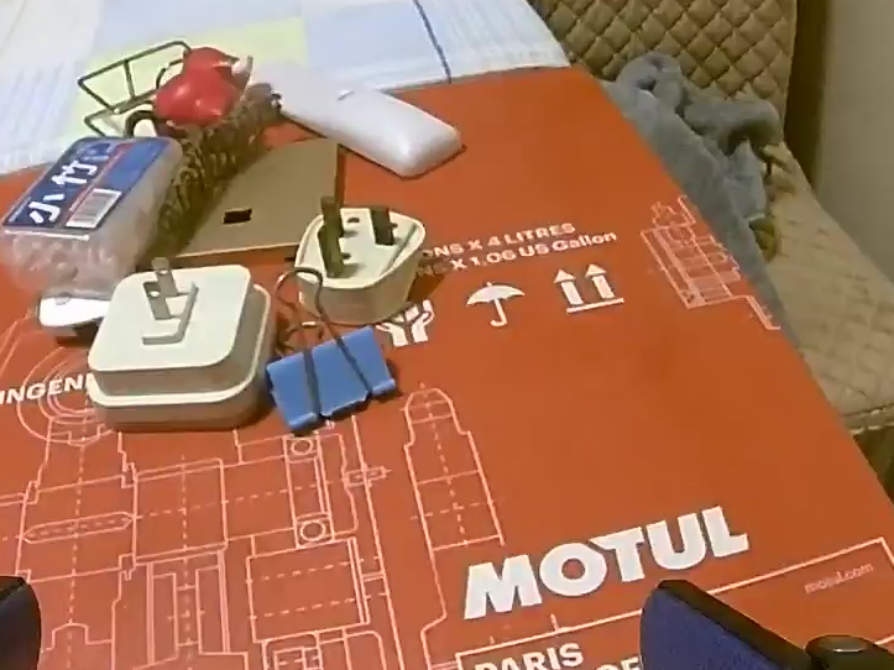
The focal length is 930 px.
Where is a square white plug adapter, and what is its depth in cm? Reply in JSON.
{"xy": [181, 346], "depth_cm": 32.1}
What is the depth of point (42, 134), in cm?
51.9
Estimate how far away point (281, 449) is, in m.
0.319
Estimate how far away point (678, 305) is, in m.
0.343
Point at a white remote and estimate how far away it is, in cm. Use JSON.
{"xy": [376, 130], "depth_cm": 43.8}
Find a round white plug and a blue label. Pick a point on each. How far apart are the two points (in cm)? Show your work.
Round white plug: at (360, 260), depth: about 35.7 cm
Blue label: at (92, 216), depth: about 36.1 cm
Offset in the image plane: about 11.0 cm
Depth offset = 36.1 - 35.7 = 0.4 cm
Total distance = sqrt(offset in the image plane^2 + depth offset^2) = sqrt(11.0^2 + 0.4^2) = 11.0 cm
